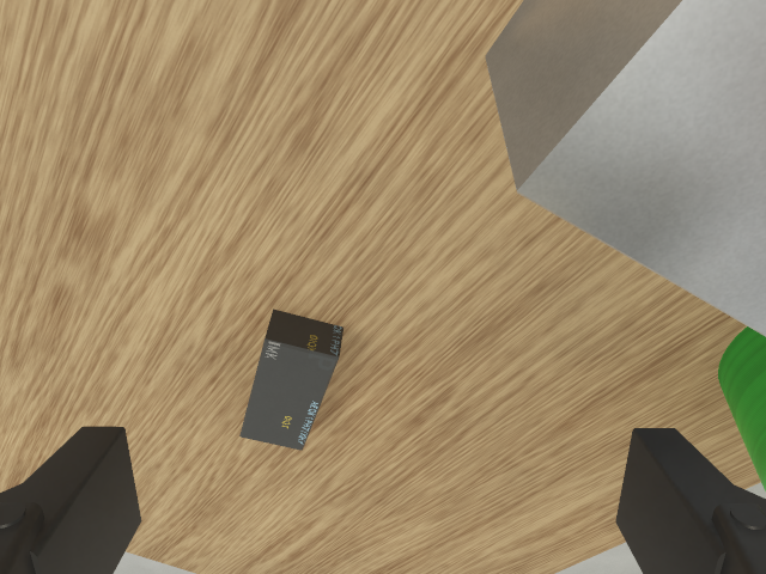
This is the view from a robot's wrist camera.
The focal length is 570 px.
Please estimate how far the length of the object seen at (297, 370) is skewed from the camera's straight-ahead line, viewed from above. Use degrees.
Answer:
14
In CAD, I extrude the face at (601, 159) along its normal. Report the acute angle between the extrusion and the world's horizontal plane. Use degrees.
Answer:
90
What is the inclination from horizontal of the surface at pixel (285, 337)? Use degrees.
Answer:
89
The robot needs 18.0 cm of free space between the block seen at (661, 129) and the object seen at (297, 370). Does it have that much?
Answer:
no
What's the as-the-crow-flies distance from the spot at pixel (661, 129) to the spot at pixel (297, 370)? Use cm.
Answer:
14.1
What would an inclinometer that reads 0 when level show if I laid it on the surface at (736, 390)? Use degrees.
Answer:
87
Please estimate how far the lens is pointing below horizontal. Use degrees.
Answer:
49
